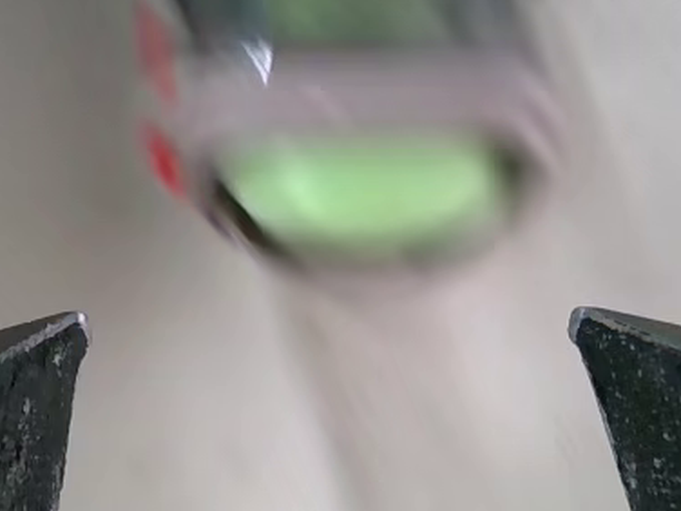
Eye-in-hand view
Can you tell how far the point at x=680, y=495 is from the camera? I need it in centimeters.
8.1 centimetres
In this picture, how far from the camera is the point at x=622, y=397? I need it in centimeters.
9.3 centimetres
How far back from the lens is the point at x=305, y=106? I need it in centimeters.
10.9 centimetres
